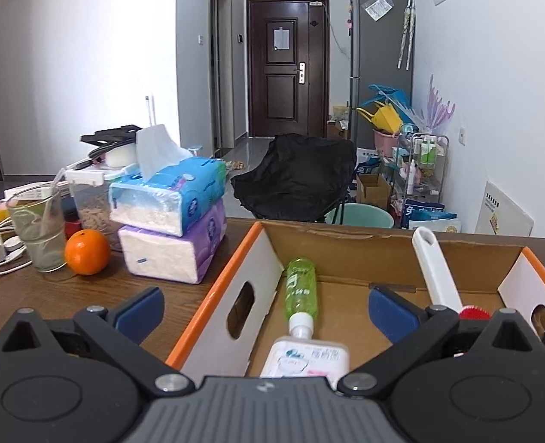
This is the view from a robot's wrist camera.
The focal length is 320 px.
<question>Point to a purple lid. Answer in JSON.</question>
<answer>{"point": null}</answer>
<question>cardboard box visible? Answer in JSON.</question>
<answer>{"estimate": true}</answer>
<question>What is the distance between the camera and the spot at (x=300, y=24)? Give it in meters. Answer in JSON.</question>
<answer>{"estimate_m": 3.83}</answer>
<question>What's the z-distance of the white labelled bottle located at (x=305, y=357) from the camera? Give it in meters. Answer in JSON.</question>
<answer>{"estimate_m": 0.22}</answer>
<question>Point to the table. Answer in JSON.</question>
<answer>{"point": [54, 301]}</answer>
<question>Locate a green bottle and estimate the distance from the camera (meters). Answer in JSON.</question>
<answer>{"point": [301, 288], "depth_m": 0.31}</answer>
